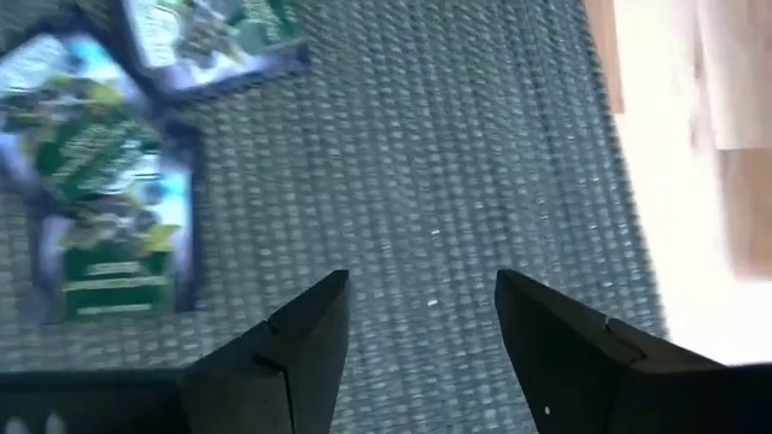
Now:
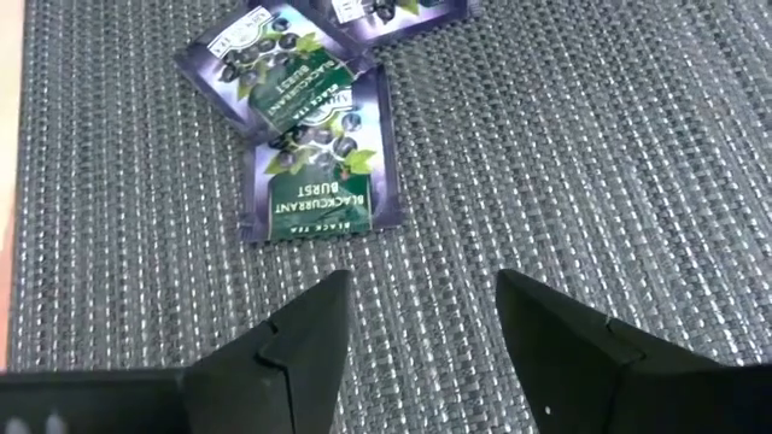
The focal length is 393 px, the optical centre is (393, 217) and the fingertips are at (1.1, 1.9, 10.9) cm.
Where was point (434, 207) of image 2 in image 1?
[240, 287]
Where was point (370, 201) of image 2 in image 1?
[170, 280]
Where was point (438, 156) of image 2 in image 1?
[250, 230]
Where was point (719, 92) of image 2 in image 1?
[534, 178]
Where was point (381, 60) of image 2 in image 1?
[198, 115]
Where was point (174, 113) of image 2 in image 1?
out of view
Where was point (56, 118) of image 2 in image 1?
out of view
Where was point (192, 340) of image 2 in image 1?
out of view
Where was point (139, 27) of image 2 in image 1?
out of view
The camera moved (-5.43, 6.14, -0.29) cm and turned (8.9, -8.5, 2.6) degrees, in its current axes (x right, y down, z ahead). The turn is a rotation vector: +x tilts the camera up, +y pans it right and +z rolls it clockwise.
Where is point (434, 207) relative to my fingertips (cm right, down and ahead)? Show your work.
Same point in image 1: (240, 287)
Lens distortion: small
With the camera's turn undone = (240, 287) rotated by (-8.9, 8.5, -2.6) degrees = (304, 353)
Disparity in y = 353 - 207 = 146 px
Pixels from centre = 353 - 217 = 136 px
Depth = (focal length * move down - pixels from centre * move ahead) / disparity = (393 * 6.14 - 136 * (-0.29)) / 146 = (2413.02 - (-39.44)) / 146 = 2452.46 / 146 = 16.8 cm
Right of the camera = (x - centre x) * depth / focal length = (434 - 393) * 16.8 / 393 = 1.8 cm
Down from the camera = (y - centre y) * depth / focal length = (207 - 217) * 16.8 / 393 = -0.4 cm
Offset = (right, down, depth) - fingertips = (1.8, -0.4, 16.8) - (1.1, 1.9, 10.9) = (0.7, -2.3, 5.9) cm
Between the fingers? no
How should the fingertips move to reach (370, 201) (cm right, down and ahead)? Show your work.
Same point in image 1: (170, 280)
Lens distortion: small
With the camera's turn undone = (170, 280) rotated by (-8.9, 8.5, -2.6) degrees = (239, 347)
Disparity in y = 347 - 201 = 146 px
Pixels from centre = 347 - 217 = 130 px
Depth = (focal length * move down - pixels from centre * move ahead) / disparity = (393 * 6.14 - 130 * (-0.29)) / 146 = (2413.02 - (-37.7)) / 146 = 2450.72 / 146 = 16.8 cm
Right of the camera = (x - centre x) * depth / focal length = (370 - 393) * 16.8 / 393 = -1.0 cm
Down from the camera = (y - centre y) * depth / focal length = (201 - 217) * 16.8 / 393 = -0.7 cm
Offset = (right, down, depth) - fingertips = (-1.0, -0.7, 16.8) - (1.1, 1.9, 10.9) = (-2.1, -2.6, 5.9) cm
Between the fingers? no
